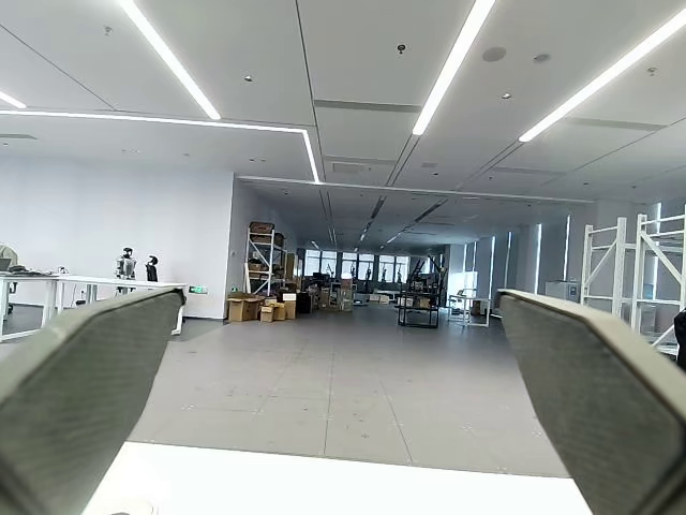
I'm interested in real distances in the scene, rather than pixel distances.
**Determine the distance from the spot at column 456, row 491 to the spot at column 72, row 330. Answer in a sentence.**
It comes to 461 mm.

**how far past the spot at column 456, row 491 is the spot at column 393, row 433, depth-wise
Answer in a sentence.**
The spot at column 393, row 433 is farther by 1499 mm.

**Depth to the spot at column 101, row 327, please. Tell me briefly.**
Around 60 mm.

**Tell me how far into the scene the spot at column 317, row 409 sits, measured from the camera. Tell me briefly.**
2143 mm.

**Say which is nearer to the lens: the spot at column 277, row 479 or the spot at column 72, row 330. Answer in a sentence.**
The nearer one is the spot at column 72, row 330.

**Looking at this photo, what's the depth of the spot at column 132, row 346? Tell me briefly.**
Depth: 69 mm.

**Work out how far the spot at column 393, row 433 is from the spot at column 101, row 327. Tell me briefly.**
Somewhere around 2074 mm.

